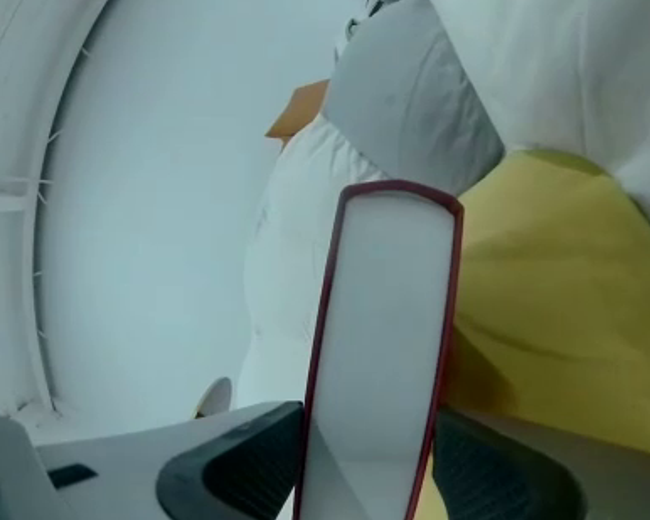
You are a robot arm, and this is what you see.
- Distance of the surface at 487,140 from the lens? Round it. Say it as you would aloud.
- Twenty-four centimetres
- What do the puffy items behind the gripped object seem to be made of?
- They seem to be made of soft fabric with padding inside.
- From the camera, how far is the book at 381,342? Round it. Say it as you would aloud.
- Nine centimetres
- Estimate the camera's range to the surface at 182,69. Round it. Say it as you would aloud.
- One hundred thirty-five centimetres
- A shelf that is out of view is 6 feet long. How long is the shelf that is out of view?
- 6 feet
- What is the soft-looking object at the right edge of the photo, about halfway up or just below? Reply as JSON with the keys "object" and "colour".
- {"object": "cushion or pillow", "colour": "yellow"}
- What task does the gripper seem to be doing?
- Holding or moving a red-edged object
